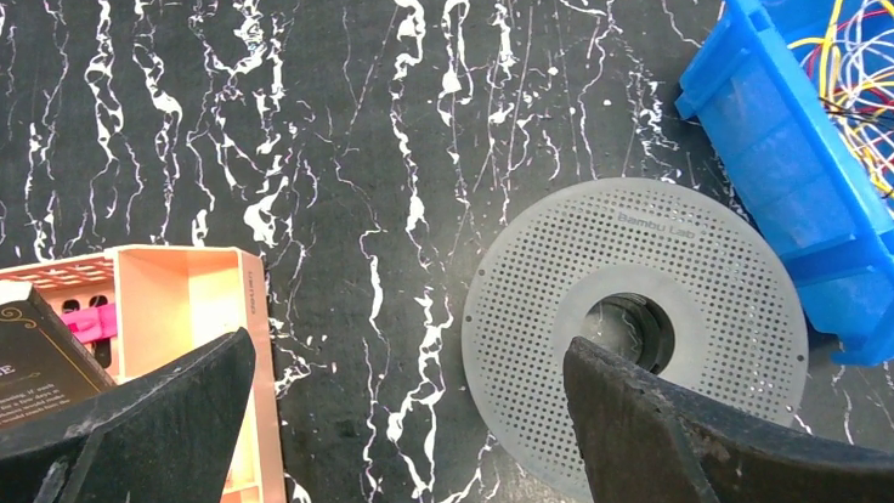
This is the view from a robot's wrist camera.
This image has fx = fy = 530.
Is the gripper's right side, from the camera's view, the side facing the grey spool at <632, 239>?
yes
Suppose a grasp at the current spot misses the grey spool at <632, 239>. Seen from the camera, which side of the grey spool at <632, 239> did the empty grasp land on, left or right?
left
